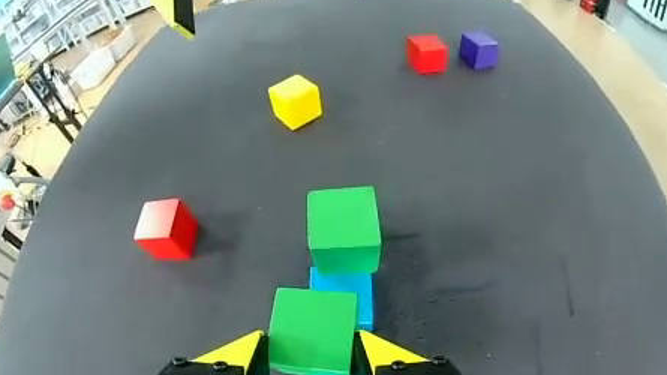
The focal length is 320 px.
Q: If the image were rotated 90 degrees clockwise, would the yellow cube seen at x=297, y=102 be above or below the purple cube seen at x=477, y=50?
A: above
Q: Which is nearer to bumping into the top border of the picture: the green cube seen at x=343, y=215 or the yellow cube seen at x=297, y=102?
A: the yellow cube
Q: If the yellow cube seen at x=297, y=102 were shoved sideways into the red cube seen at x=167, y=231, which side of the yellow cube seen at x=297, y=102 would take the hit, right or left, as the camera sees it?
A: left
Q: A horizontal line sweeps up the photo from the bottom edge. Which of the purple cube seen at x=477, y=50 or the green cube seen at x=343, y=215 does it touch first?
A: the green cube
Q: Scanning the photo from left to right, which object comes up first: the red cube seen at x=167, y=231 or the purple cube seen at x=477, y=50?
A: the red cube
